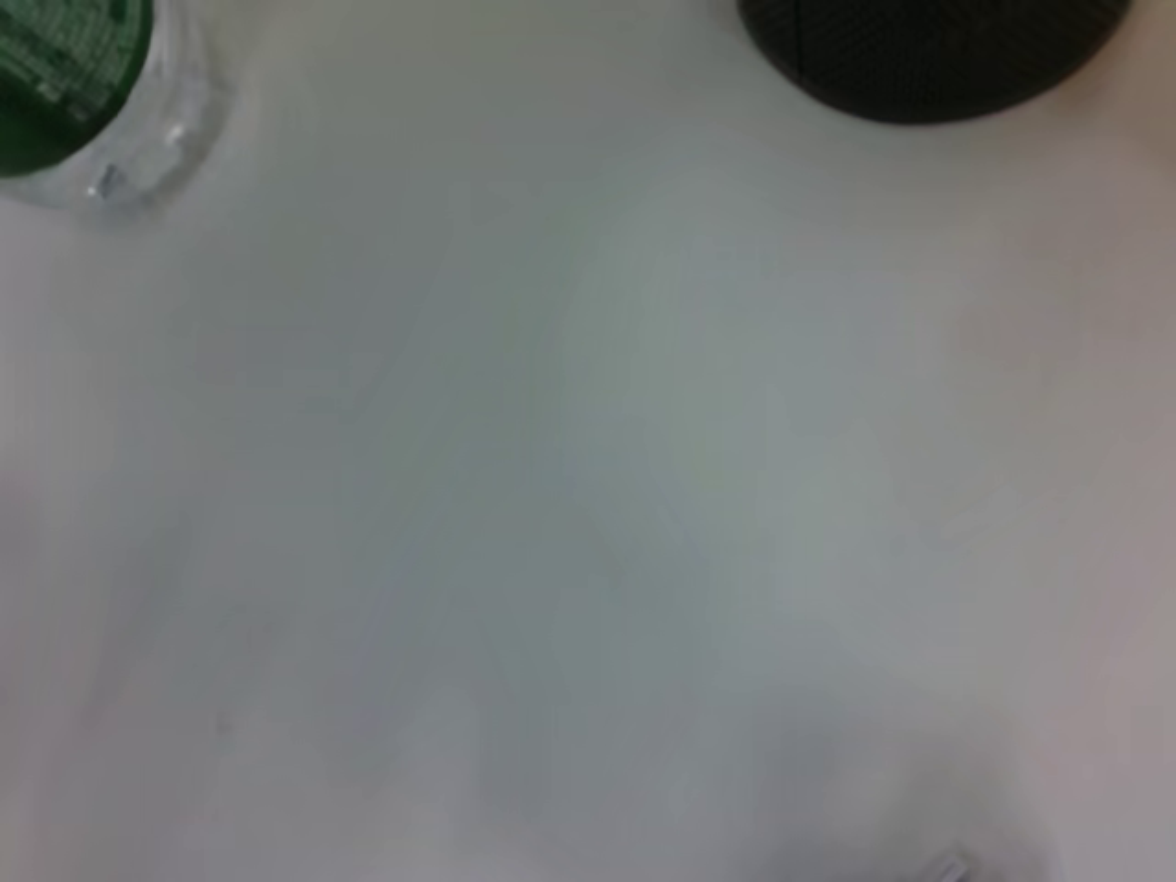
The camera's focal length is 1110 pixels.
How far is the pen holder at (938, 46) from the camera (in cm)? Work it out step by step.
Real size ≈ 5.7 cm
Edges: (770, 62), (1085, 62)
Apparent size = 1085 - 770 = 315 px
Depth = focal length × real size / apparent size = 1110 × 5.7 / 315 = 20.1 cm
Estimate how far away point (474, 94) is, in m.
0.24
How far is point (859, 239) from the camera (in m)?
0.21
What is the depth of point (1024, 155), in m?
0.21
